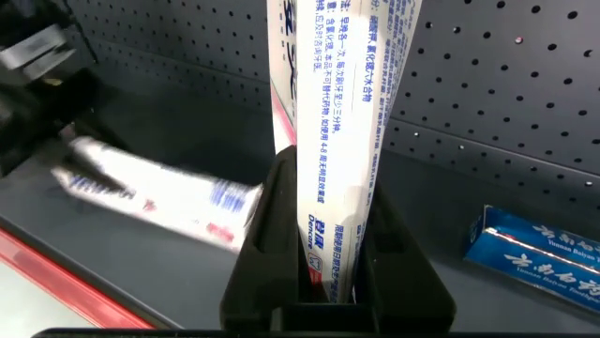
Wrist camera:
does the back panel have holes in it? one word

Yes

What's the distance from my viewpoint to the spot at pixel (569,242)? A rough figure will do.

around 272 mm

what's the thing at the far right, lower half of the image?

It's a shiny blue box with white Chinese lettering, lying on the dark shelf.

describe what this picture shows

A wrist camera view of a black gripper at a white box with Chinese text, above a dark shelf with a perforated back panel, with another white box lying at left and a blue one at right.

